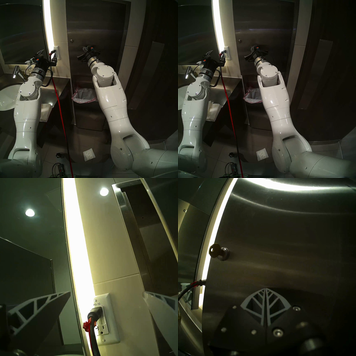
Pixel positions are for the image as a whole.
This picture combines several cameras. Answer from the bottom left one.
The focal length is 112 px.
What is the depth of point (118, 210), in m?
0.330
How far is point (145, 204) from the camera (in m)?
0.324
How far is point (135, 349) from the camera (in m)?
0.244
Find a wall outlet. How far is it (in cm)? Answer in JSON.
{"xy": [106, 320], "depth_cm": 26.3}
